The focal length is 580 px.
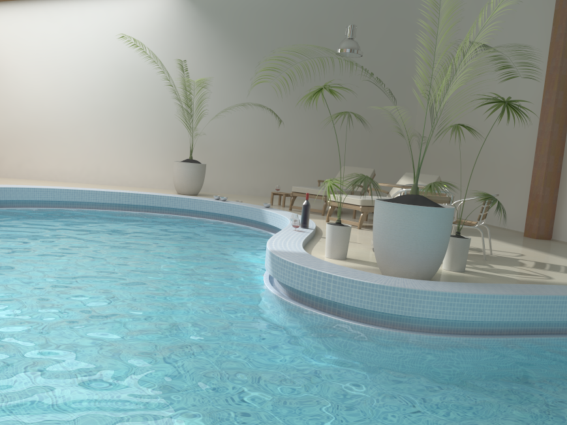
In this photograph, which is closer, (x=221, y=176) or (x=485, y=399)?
(x=485, y=399)

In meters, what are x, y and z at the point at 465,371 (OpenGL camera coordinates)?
(1.10, -0.96, -3.50)

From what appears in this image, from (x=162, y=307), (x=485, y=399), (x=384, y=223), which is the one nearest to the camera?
(x=485, y=399)

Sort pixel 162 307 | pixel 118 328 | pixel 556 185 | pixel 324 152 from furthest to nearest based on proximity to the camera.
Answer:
pixel 324 152
pixel 556 185
pixel 162 307
pixel 118 328

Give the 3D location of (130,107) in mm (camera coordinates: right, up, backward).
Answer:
(-3192, 2193, -12066)

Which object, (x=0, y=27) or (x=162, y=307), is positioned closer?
(x=162, y=307)

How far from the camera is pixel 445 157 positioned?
12498 millimetres

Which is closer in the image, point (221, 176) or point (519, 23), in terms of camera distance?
point (519, 23)

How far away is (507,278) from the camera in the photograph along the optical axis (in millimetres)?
5360

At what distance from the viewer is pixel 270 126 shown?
12.9 metres

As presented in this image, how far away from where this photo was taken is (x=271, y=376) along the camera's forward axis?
3129 millimetres

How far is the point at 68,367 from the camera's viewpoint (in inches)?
118

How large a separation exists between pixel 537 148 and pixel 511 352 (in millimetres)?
6227

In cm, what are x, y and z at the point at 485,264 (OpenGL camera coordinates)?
(214, -55, -611)

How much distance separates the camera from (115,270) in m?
5.36

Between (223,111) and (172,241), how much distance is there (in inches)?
232

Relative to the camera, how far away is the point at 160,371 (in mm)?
3058

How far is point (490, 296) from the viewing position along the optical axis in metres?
4.21

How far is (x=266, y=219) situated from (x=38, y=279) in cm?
464

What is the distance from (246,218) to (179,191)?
2.57 metres

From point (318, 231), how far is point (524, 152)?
466 cm

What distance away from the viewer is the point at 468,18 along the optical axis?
1198 cm

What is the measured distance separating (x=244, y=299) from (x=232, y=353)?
1306 mm
